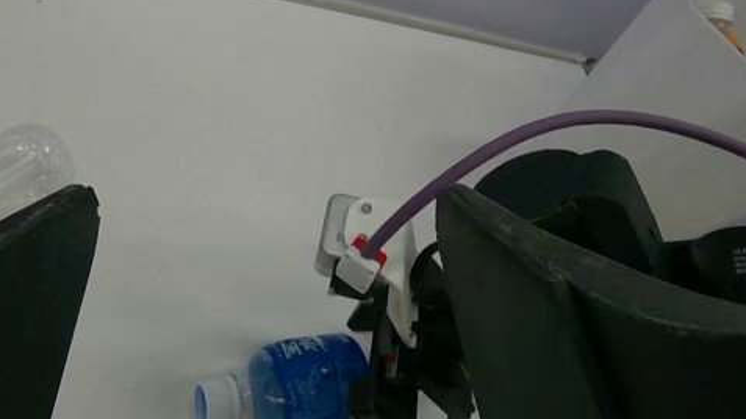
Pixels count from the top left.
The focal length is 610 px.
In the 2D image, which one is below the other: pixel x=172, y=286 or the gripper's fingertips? Pixel x=172, y=286.
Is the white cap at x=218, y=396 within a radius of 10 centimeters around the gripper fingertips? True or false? False.
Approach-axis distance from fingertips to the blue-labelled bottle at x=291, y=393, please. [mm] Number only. 32
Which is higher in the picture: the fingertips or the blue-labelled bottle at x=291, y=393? The fingertips.
